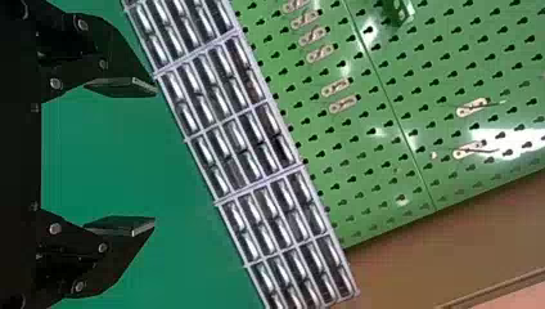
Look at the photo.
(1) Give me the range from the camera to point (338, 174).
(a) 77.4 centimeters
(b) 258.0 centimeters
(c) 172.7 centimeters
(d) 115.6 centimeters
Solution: (a)
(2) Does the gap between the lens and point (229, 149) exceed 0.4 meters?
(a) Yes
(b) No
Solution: (a)
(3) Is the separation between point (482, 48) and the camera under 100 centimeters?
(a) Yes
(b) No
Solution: (a)
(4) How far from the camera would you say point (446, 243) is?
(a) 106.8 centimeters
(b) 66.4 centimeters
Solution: (b)
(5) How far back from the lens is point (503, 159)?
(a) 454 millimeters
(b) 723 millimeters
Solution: (b)
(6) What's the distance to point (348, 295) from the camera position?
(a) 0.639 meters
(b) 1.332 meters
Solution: (a)
